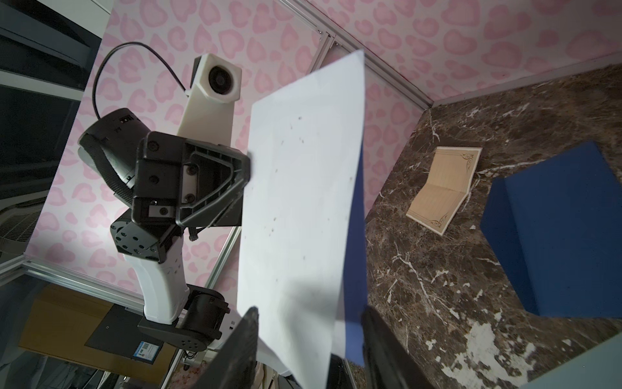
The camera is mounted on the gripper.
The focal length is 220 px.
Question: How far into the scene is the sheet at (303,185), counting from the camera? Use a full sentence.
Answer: The distance from the camera to the sheet at (303,185) is 10.5 cm.

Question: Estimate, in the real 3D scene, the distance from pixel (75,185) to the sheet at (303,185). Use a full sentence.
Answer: The distance separating pixel (75,185) and the sheet at (303,185) is roughly 91.8 cm.

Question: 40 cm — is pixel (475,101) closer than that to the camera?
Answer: nope

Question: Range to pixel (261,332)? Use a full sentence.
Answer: Pixel (261,332) appears at a camera distance of 13.2 cm.

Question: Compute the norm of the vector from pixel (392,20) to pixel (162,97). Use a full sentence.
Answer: Measured point to point, pixel (392,20) and pixel (162,97) are 67.2 cm apart.

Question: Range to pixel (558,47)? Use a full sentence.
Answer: By my estimate, pixel (558,47) is 38.2 cm from the camera.

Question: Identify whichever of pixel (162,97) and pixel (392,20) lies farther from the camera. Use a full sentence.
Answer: Of the two, pixel (162,97) and pixel (392,20), the farther is pixel (162,97).

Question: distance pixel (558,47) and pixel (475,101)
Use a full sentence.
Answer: Pixel (475,101) lies at a distance from pixel (558,47) of about 16.7 cm.

